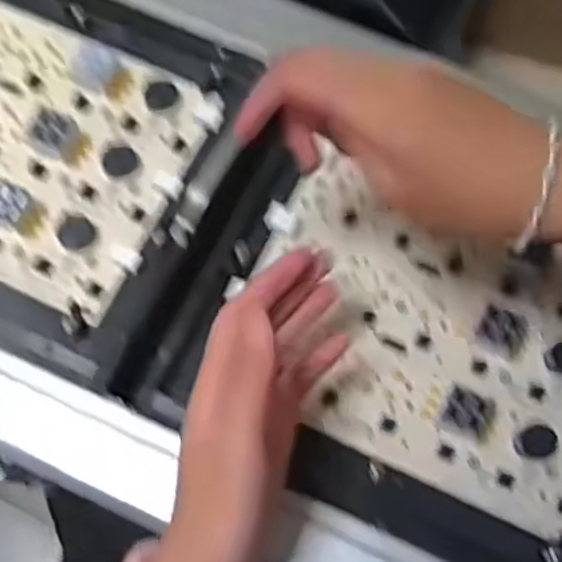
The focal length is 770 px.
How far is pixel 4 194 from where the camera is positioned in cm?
45.9

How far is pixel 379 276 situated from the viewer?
45.6cm

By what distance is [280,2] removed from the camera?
51.2 cm

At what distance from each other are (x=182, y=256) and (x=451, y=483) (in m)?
0.20

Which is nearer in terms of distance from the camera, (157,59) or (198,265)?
(198,265)

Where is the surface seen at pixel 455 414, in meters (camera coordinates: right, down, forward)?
(0.094, 0.071, 0.412)

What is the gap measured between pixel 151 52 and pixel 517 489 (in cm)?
34.7

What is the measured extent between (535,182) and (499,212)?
0.02 m

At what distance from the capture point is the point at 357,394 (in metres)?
0.43

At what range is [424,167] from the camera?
1.038 ft

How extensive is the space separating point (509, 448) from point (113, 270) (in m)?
0.24

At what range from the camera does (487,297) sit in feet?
1.47

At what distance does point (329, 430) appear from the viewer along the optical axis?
418 mm

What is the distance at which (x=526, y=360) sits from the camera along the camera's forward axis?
440 mm

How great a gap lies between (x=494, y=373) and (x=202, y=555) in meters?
0.21

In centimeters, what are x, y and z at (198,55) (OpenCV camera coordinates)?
(-5.3, -14.5, 49.5)

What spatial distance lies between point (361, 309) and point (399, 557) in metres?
0.14

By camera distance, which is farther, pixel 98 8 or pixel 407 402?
pixel 98 8

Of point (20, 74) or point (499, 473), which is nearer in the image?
point (499, 473)

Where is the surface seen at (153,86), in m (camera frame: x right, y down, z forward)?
(-0.081, -0.123, 0.488)

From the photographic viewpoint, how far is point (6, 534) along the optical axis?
107.4 cm
